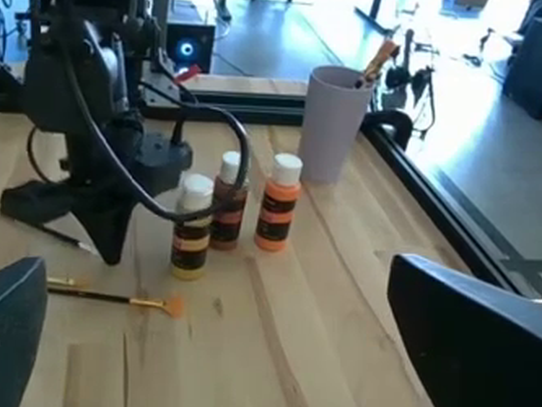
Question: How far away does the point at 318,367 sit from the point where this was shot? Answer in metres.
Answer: 0.44 metres.

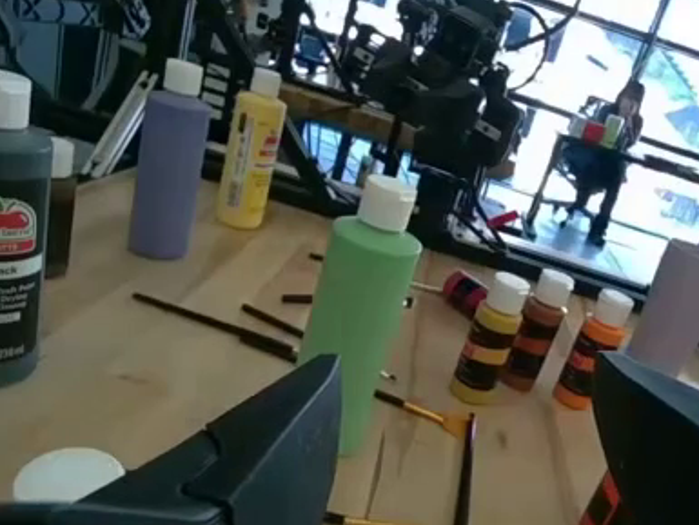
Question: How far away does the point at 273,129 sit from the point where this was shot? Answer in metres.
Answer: 0.61 metres.

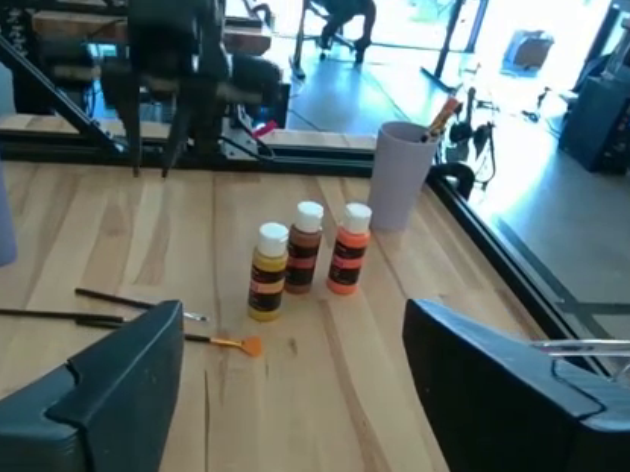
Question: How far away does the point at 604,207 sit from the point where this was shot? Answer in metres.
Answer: 2.93 metres.

